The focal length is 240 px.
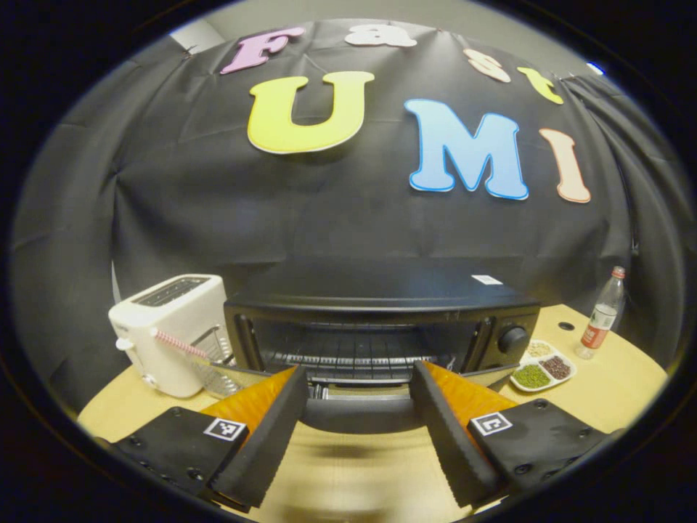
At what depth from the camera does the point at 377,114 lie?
1.555ft

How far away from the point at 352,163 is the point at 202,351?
20.51 inches

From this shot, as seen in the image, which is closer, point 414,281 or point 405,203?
point 414,281

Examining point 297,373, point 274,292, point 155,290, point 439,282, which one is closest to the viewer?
point 297,373

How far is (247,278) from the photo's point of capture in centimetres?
54.8

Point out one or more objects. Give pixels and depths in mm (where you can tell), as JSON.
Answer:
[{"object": "bottle", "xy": [602, 319]}, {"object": "black electric oven", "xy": [382, 298], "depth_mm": 220}, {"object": "white toaster", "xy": [170, 330], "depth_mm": 237}, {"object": "wire rack", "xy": [352, 352]}]

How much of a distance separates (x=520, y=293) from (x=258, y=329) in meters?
0.314

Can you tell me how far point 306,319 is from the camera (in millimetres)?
203

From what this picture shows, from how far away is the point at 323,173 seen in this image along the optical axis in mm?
502

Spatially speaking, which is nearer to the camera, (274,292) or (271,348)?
(274,292)

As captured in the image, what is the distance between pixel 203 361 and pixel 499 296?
0.401 metres

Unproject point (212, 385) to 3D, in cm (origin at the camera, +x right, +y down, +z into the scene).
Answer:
(-21.5, 21.8, 26.7)

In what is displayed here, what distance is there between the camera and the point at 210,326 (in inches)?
13.33

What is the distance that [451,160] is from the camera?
495mm

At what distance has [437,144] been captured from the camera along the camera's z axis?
1.604 feet

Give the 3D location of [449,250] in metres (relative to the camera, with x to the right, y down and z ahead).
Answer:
(0.246, -0.032, 0.530)

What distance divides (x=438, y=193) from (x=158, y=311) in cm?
61.0

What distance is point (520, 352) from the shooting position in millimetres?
200
